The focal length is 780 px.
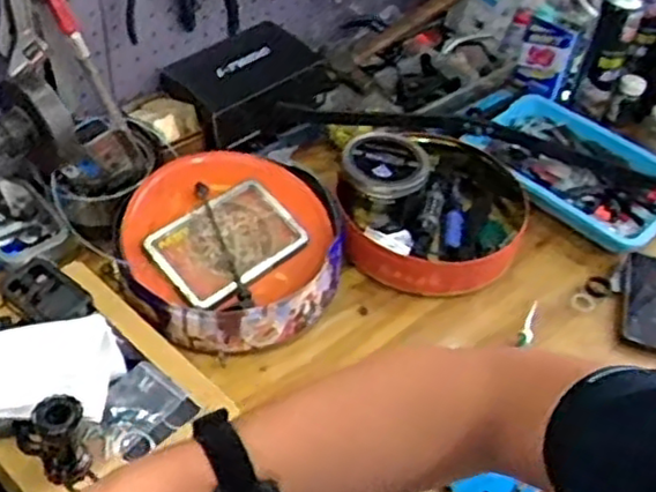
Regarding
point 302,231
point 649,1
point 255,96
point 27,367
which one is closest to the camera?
point 27,367

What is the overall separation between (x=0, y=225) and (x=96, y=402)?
370 mm

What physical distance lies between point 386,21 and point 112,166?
64.8cm

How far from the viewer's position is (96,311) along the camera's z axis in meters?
0.94

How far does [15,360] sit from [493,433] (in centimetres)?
58.7

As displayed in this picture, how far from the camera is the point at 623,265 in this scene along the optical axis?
3.924 ft

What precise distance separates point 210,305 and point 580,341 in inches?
19.71

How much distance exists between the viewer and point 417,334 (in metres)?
1.10

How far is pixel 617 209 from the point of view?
4.204 ft

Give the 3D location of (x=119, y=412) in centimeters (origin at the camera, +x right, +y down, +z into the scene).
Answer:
(-22.5, 18.0, 83.7)

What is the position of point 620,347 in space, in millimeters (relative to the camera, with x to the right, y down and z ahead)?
(400, 138, 1079)

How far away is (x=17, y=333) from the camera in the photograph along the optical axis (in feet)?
2.84

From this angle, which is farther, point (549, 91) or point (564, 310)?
point (549, 91)

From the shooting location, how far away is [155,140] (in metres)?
1.12

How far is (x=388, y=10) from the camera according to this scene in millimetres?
1467

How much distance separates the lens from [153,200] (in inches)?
39.92

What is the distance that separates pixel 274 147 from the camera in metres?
1.22

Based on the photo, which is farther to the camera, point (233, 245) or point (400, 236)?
point (400, 236)

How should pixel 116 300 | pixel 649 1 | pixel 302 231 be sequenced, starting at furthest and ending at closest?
pixel 649 1, pixel 302 231, pixel 116 300

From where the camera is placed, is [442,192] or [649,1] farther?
[649,1]

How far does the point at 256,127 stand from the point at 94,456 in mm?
561

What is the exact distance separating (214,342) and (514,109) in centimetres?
76.2

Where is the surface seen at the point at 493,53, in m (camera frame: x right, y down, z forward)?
(0.317, -0.368, 1.503)
